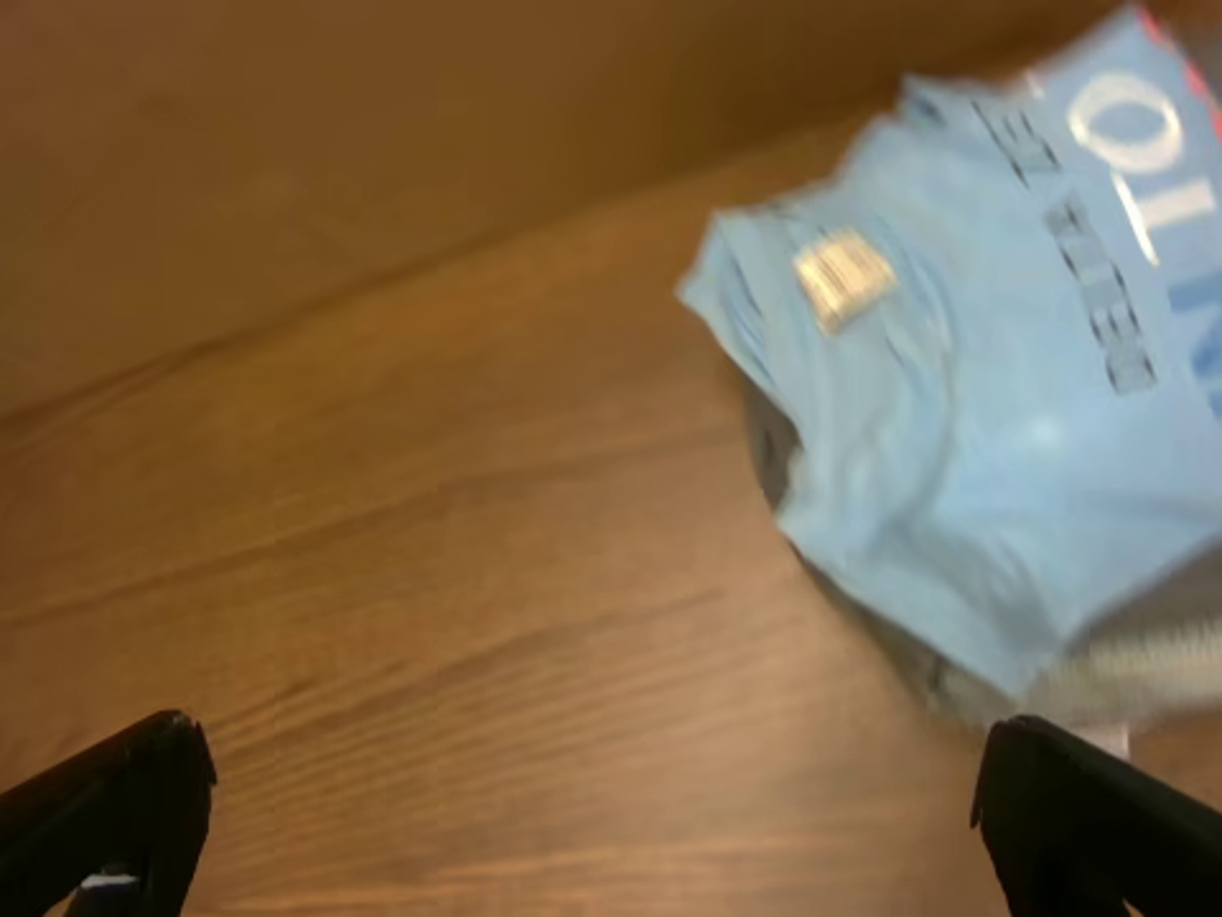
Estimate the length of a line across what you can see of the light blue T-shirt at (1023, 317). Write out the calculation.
Actual size ≈ 21.9 cm
Opposite edges: (900, 108), (1172, 569)
Size in pixels = √((1172 − 900)² + (569 − 108)²) = 535 px
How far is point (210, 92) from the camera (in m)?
0.379
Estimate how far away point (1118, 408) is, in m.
0.305
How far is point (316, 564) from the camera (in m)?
0.530
